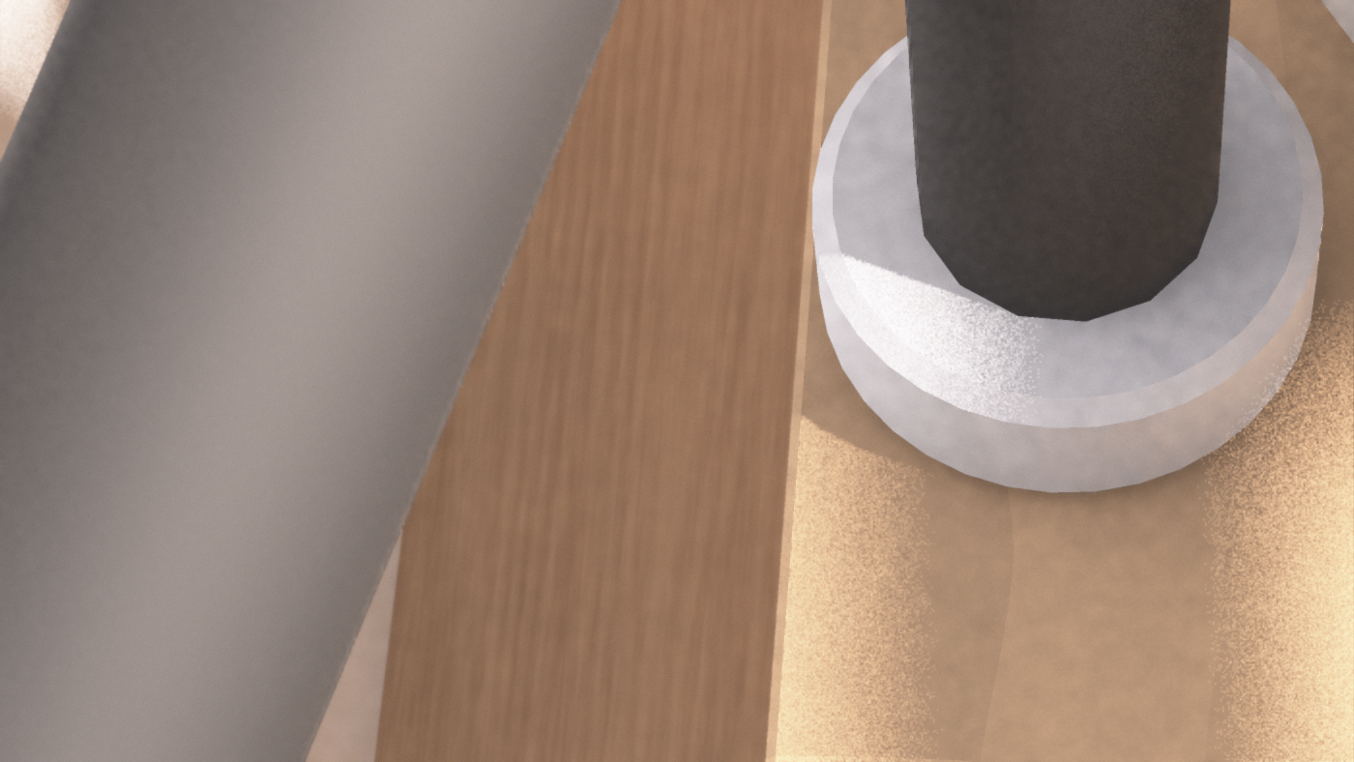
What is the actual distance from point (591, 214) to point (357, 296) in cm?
145.1

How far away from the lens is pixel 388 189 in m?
0.433

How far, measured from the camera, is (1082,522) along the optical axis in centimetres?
77.8

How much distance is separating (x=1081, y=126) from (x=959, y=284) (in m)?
0.073

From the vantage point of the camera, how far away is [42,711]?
1.384ft

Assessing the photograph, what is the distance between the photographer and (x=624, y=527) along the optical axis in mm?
1807

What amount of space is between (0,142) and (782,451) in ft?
2.323

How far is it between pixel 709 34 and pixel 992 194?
120.3 cm

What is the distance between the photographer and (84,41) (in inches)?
17.32

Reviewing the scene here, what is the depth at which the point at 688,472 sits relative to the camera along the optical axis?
181.7 cm

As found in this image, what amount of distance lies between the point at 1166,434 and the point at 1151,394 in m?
0.013

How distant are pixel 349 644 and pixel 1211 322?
0.335m

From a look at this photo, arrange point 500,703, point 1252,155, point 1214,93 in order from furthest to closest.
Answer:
point 500,703, point 1252,155, point 1214,93

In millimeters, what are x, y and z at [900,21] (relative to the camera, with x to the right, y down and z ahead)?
(45, -72, 832)

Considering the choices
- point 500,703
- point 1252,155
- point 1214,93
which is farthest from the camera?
point 500,703

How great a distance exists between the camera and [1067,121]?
69.6 centimetres

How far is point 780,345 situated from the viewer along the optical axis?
184.2cm

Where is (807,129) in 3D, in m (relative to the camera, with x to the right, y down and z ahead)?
(0.060, -0.115, 1.893)

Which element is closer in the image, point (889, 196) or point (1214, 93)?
point (1214, 93)

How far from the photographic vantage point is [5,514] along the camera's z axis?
0.425 meters

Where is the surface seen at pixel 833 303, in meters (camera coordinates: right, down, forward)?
(0.029, -0.015, 0.773)
